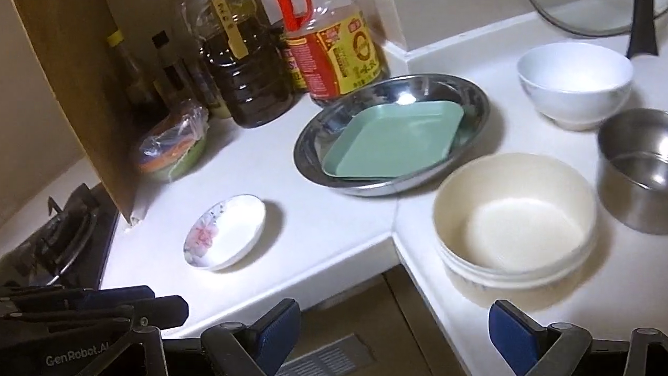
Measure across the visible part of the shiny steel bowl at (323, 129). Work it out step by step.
Physical size ~ 20.9 cm
Edges: (300, 172), (487, 98)
Size in pixels = sqrt((487 - 300)**2 + (172 - 98)**2) = 201 px
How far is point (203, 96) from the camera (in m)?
0.638
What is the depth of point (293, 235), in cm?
37.6
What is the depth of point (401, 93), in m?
0.477
